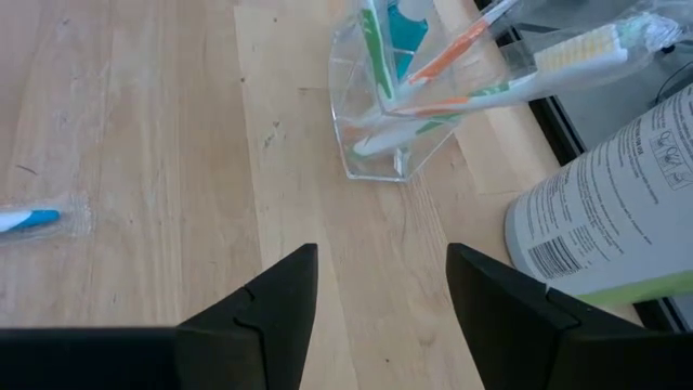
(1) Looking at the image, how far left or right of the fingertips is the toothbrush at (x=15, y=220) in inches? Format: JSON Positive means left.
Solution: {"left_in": 7.5}
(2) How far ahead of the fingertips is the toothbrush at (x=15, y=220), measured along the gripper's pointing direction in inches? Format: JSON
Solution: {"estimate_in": 3.0}
